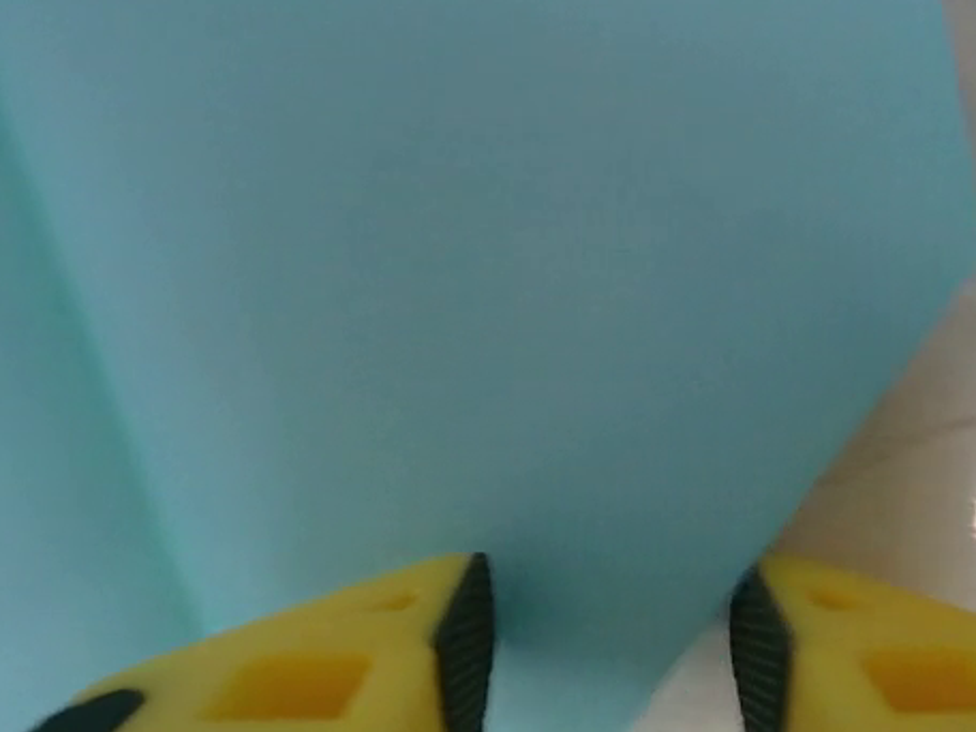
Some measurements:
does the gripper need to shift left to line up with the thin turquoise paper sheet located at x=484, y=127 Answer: yes
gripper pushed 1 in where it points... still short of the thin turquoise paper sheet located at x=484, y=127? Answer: no
